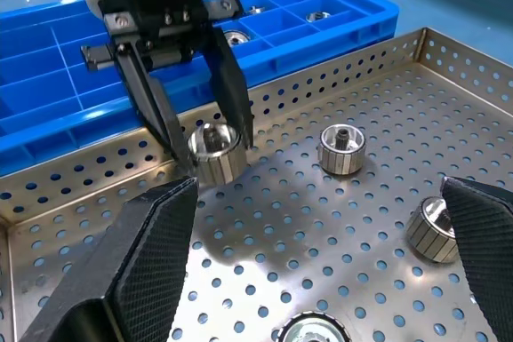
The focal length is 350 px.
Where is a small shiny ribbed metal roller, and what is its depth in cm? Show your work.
Position in the image: (429, 227)
Opposite edges: (421, 201), (437, 261)
Span in the image = sqrt((437 - 421)^2 + (261 - 201)^2) = 62 px
True span: about 3.6 cm
Depth = focal length * true span / span in the image = 350 * 3.6 / 62 = 20.3 cm
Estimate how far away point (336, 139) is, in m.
0.260
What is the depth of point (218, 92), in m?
0.230
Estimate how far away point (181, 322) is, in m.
0.194
